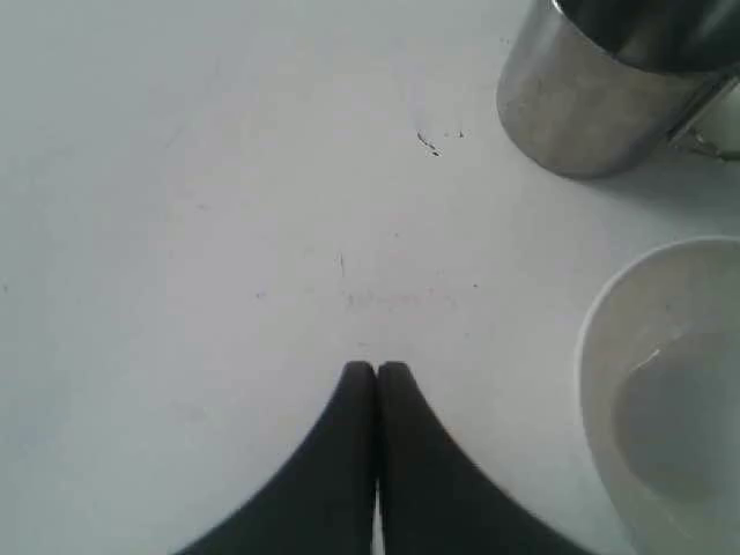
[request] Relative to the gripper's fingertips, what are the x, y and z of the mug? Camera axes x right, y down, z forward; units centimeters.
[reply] (7.8, -9.1, 7.8)
